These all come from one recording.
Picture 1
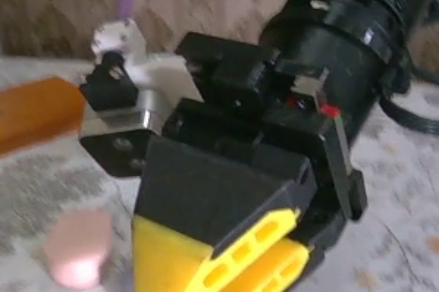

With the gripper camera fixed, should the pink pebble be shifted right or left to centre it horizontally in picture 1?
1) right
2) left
1
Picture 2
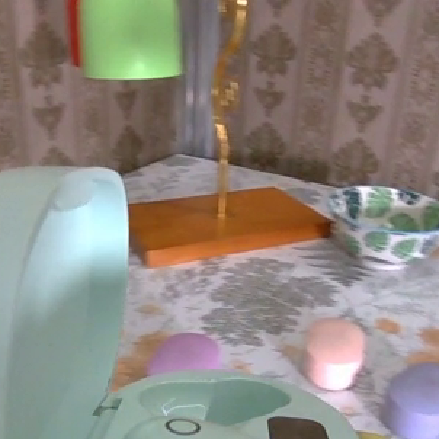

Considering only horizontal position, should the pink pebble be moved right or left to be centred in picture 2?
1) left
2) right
1
